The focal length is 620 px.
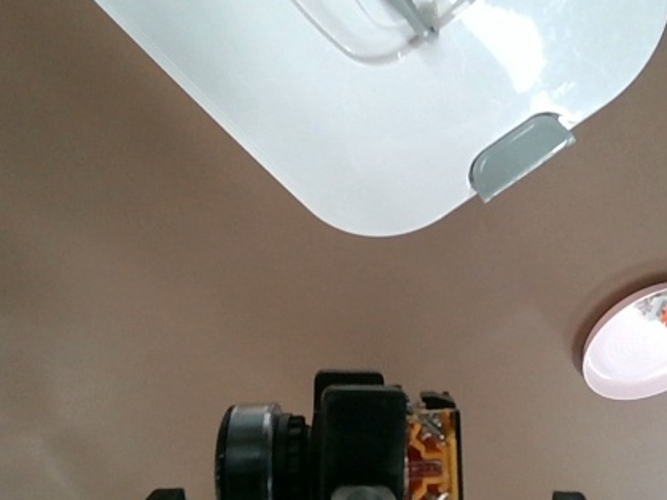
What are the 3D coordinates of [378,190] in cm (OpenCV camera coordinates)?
(2.7, -3.5, 36.4)

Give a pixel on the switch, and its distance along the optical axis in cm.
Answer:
[435, 460], 17.7 cm

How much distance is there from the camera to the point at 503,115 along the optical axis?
0.343m

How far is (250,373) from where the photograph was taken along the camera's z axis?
2.152 feet

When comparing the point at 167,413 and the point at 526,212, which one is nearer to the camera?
the point at 526,212

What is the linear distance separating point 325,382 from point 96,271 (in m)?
0.397

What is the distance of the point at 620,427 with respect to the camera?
2.596 ft

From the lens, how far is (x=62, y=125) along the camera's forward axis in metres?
0.487

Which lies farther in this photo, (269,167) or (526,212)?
(526,212)

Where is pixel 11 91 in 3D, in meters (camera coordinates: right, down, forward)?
(-0.224, -0.110, 0.469)

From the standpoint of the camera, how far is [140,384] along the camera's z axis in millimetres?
648

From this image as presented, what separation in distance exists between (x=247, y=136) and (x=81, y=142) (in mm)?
212

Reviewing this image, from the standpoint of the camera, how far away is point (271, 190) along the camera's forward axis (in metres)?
0.533

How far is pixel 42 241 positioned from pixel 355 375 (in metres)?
0.408

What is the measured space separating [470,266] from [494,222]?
5.4 cm

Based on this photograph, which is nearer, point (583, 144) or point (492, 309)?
point (583, 144)

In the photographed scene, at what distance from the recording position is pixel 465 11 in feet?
1.019

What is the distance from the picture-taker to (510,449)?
31.09 inches
